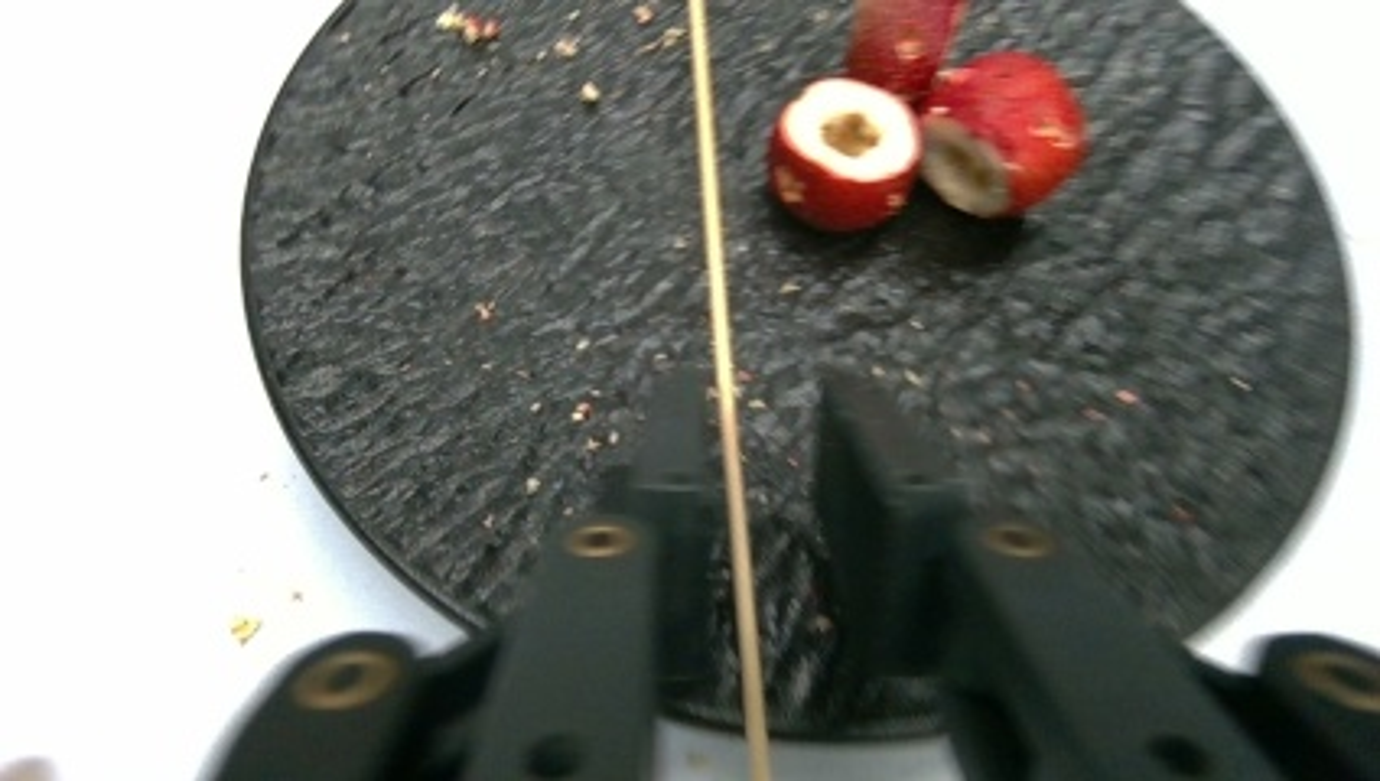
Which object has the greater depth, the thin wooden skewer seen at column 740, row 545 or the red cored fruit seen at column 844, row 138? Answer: red cored fruit
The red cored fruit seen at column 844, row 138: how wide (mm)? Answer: 28
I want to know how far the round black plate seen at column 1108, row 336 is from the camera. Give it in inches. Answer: 5.3
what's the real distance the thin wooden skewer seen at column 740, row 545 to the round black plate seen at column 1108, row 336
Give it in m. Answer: 0.083
